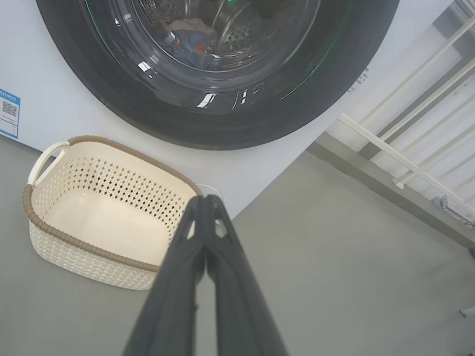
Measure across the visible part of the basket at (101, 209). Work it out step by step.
Actual size ≈ 22.8 cm
Edge pixels: (71, 271), (131, 149)
Apparent size = √((131 - 71)² + (271 - 149)²) = 136 px
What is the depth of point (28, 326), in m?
0.36
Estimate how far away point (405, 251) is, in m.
1.15
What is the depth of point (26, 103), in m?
0.46
